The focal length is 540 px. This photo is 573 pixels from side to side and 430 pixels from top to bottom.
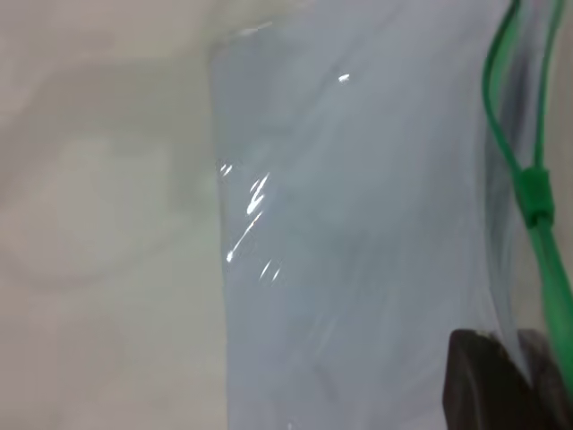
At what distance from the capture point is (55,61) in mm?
432

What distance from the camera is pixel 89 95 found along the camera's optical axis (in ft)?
1.315

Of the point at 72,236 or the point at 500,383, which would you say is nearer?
the point at 500,383

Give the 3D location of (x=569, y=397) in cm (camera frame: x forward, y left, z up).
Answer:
(10.5, -5.5, -3.4)

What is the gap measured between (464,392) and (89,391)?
0.264 m

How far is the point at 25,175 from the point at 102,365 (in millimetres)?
171

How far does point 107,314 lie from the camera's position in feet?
1.067

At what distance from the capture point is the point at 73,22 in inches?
17.05

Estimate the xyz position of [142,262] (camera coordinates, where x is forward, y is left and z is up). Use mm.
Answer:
(328, 83, -26)

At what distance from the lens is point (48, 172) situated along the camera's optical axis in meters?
0.395

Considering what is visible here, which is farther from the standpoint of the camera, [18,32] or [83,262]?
[18,32]

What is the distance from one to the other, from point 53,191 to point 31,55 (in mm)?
135

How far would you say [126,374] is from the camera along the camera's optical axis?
1.004ft

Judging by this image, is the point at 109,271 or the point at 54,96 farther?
the point at 54,96

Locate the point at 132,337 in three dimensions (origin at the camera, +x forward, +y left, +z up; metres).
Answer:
(0.313, 0.085, -0.067)

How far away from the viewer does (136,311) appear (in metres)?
0.318

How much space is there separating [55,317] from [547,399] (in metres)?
0.303

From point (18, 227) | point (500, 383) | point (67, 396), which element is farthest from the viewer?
point (18, 227)

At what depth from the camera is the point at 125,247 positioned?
0.337 meters

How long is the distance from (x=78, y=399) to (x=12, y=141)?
21.7 cm

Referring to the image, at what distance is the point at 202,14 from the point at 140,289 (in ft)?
0.621

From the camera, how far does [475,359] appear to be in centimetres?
10.8

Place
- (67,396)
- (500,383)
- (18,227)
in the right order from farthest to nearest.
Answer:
1. (18,227)
2. (67,396)
3. (500,383)
